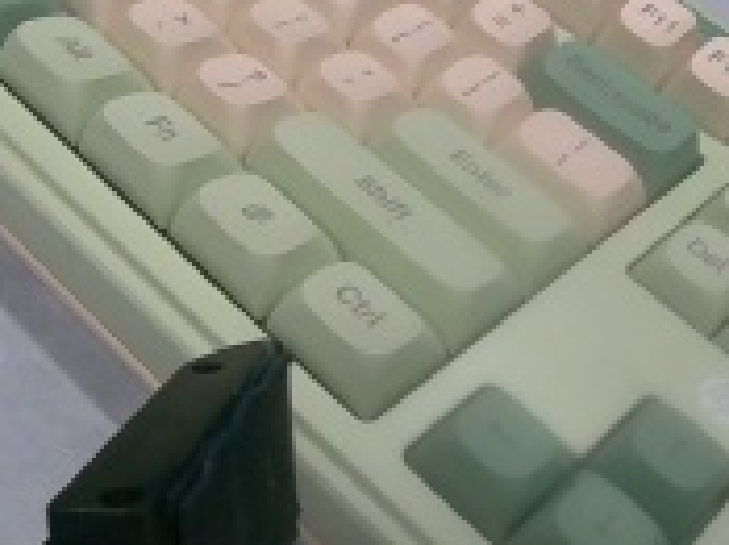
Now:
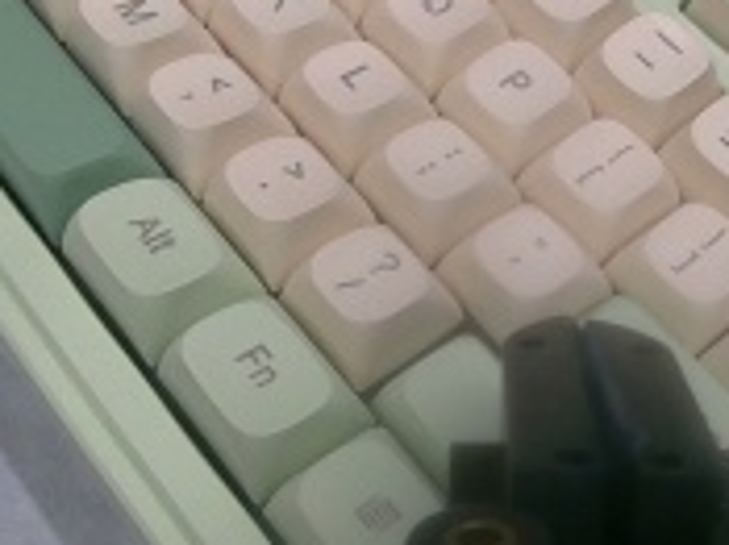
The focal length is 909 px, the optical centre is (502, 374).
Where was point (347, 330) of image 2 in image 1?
[228, 111]
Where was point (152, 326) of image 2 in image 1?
[76, 105]
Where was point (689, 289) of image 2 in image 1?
[474, 104]
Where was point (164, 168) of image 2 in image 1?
[76, 22]
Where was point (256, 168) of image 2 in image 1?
[152, 13]
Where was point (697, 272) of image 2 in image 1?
[479, 95]
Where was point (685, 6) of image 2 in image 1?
out of view
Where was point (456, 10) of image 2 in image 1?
out of view
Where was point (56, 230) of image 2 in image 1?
out of view
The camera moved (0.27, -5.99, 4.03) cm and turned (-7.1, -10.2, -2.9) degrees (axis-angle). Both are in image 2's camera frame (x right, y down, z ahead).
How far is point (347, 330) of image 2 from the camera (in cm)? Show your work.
Same point in image 1: (228, 111)
Lens distortion: small
Corrected for the turn = (228, 111) rotated by (7.1, 10.2, 2.9) degrees = (406, -14)
Shift in y = -14 − 330 = -344 px
Pixels from centre = -14 − 374 = -388 px
Depth = (focal length × move down − pixels from centre × move ahead) / shift = (909 × (-5.99) − (-388) × 4.03) / (-344) = (-5444.91 − (-1563.64)) / (-344) = -3881.27 / (-344) = 11.3 cm
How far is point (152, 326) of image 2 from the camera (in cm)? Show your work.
Same point in image 1: (76, 105)
Lens distortion: small
Corrected for the turn = (76, 105) rotated by (7.1, 10.2, 2.9) degrees = (262, -18)
Shift in y = -18 − 326 = -344 px
Pixels from centre = -18 − 374 = -392 px
Depth = (focal length × move down − pixels from centre × move ahead) / shift = (909 × (-5.99) − (-392) × 4.03) / (-344) = (-5444.91 − (-1579.76)) / (-344) = -3865.15 / (-344) = 11.2 cm
